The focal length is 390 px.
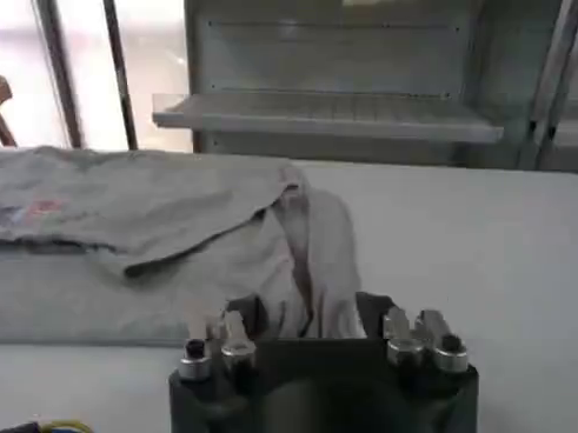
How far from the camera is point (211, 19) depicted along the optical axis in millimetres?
1254

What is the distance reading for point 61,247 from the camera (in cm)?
28.5

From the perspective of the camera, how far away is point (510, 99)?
92.9 cm

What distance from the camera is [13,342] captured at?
0.665 feet

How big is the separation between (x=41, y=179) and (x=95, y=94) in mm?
1495

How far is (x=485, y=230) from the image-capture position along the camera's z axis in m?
0.318

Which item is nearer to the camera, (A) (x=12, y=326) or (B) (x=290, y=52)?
(A) (x=12, y=326)

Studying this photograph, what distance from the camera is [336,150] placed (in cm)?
134.6

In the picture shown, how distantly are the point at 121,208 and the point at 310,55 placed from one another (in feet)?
3.556

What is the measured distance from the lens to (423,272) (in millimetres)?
263

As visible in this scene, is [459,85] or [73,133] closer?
[459,85]

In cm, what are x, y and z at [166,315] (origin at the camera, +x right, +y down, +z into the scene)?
(-6.9, 5.6, 21.8)

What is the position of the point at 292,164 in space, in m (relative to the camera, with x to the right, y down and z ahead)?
(0.005, -0.062, 0.456)

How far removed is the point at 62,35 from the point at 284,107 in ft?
3.755

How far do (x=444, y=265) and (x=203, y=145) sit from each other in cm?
124.4

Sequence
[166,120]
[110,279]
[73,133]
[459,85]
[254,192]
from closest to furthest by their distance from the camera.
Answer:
1. [110,279]
2. [254,192]
3. [166,120]
4. [459,85]
5. [73,133]

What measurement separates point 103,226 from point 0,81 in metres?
1.665

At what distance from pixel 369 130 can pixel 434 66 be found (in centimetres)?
47.8

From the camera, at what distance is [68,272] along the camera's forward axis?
0.845 ft

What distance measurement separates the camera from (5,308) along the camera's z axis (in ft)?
0.730

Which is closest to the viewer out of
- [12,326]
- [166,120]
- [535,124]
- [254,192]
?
[12,326]

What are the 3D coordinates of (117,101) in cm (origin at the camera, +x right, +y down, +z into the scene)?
(-74.6, -49.8, 168.7)
